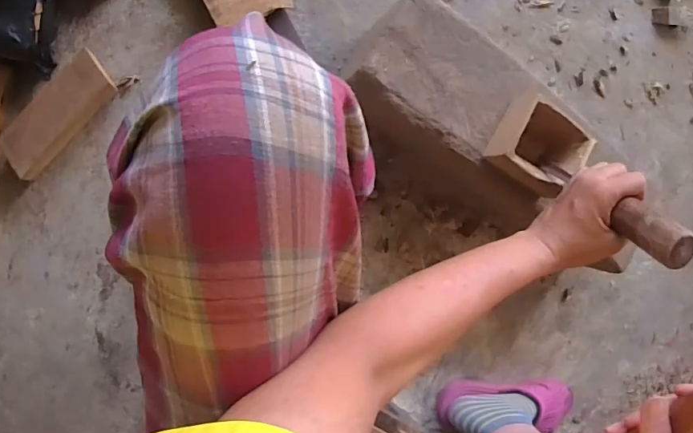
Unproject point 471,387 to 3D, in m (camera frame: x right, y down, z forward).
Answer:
(0.181, 0.265, 0.707)

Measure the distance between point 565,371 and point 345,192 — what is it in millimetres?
706

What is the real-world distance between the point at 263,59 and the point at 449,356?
2.045 ft

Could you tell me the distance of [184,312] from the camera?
0.211 meters

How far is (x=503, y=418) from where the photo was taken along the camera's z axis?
62.7cm

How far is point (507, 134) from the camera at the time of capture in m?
0.545

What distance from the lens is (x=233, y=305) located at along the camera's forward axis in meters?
0.213

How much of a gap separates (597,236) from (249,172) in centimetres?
32.7

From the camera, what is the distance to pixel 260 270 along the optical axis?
0.209 meters

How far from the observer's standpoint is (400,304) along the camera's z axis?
33.1cm

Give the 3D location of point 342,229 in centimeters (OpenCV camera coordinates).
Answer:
(-0.2, 0.6, 25.3)

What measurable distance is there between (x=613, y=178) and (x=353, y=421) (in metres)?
0.308

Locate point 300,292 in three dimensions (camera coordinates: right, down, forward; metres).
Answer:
(-0.023, 0.037, 0.238)

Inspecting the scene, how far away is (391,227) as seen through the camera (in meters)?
0.691

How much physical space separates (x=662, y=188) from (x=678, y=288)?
222 millimetres

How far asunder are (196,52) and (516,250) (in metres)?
0.305

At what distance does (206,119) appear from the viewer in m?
0.182

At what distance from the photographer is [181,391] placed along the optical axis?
24.6 centimetres
